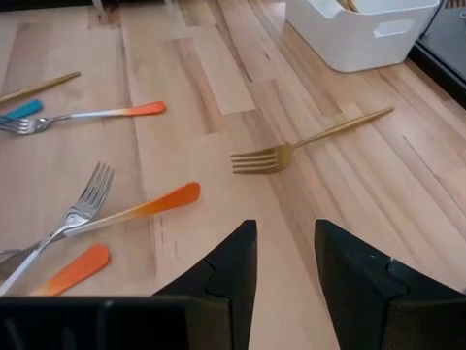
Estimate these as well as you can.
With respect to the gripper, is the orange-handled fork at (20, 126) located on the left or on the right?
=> Left
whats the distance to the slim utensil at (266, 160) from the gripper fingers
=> 19.7 centimeters
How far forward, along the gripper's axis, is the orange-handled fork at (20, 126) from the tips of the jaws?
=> 22.1 centimeters
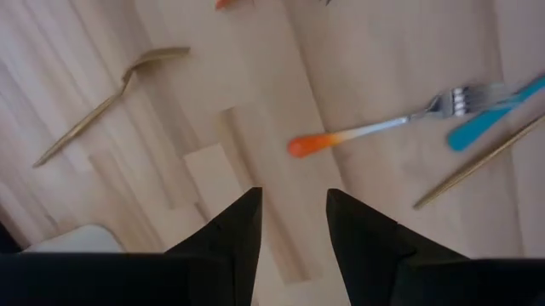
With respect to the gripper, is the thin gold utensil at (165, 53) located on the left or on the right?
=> Left
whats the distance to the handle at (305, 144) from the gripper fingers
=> 13.6 centimeters
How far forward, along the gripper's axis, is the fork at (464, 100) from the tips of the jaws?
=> 12.2 centimeters
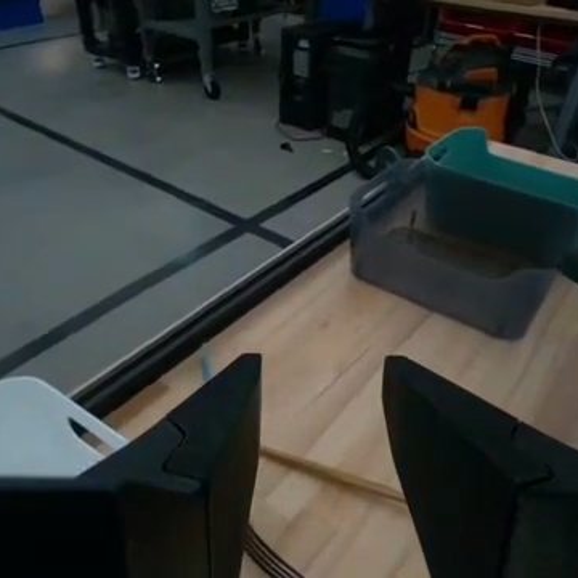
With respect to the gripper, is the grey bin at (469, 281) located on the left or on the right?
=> Right
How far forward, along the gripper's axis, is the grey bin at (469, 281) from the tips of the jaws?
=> 32.7 centimeters
